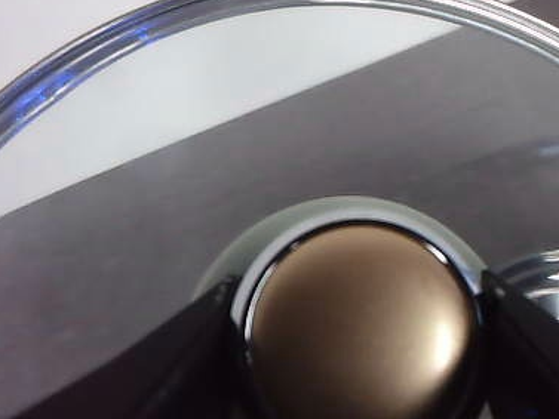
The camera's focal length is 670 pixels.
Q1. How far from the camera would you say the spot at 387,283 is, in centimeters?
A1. 11.5 cm

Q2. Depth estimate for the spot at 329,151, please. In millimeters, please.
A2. 715 mm

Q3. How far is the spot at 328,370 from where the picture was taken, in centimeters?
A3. 11.2 cm

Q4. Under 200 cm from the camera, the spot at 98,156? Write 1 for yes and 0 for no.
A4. 1

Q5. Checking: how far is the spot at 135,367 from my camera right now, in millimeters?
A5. 98 mm

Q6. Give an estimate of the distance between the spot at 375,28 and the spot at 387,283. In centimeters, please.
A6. 67.6 cm

